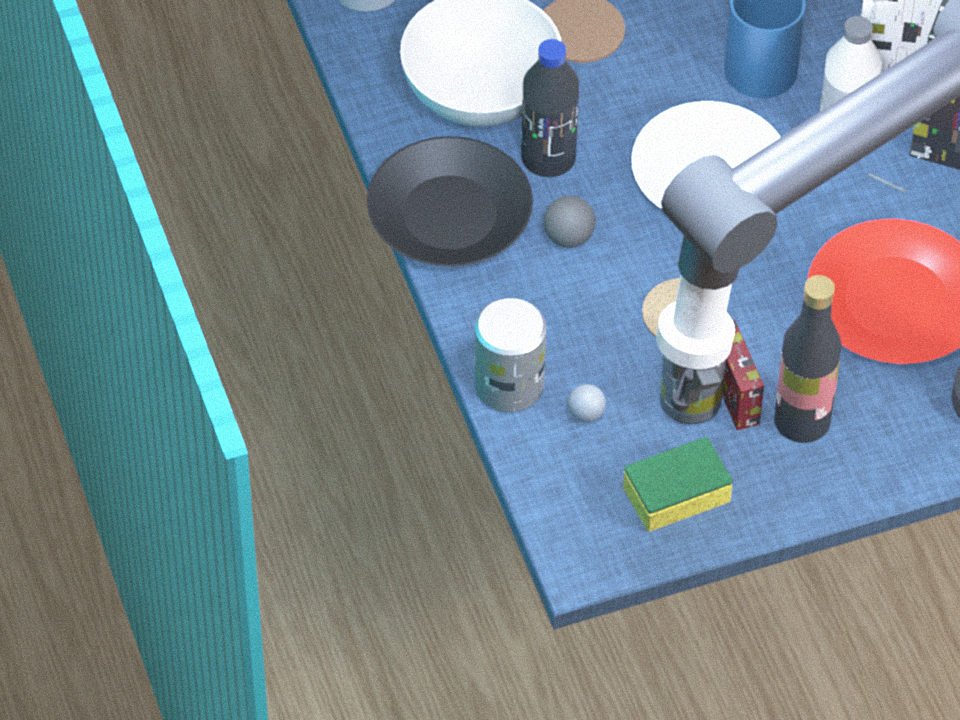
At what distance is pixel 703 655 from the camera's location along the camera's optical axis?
15.354 ft

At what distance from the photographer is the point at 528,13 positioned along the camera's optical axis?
13.879 ft

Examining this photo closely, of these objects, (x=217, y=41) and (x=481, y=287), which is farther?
(x=217, y=41)

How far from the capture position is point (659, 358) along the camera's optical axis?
13.178 feet

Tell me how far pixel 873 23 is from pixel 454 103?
0.476m

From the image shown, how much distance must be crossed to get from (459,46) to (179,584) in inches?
27.57

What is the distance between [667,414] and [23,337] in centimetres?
128.1

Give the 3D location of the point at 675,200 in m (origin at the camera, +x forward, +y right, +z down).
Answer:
(3.364, 0.175, -0.142)

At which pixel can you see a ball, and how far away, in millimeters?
[586, 403], 3937 millimeters

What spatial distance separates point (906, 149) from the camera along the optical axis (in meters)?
4.188

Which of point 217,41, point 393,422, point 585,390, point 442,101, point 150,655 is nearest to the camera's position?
point 585,390

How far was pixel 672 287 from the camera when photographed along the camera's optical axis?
4.068 meters

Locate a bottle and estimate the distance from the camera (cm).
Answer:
[550,112], 407.1 cm

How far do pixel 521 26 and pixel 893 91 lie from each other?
3.056 feet

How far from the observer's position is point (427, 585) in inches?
186.54

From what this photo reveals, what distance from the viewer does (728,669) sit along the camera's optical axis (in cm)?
466.8

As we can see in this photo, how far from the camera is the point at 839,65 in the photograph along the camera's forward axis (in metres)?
4.074

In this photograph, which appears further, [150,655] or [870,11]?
[150,655]

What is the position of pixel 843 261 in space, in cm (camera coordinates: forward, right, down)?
(408.2, 39.4, -10.7)
